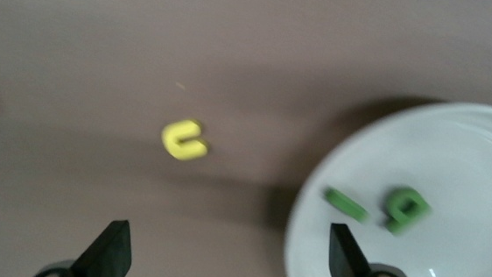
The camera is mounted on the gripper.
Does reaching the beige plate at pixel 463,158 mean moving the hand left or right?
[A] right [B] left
A
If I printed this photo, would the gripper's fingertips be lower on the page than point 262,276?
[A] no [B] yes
A
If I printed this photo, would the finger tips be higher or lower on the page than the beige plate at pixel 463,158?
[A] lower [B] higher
A
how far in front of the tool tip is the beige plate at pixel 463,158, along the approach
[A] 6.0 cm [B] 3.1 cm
A
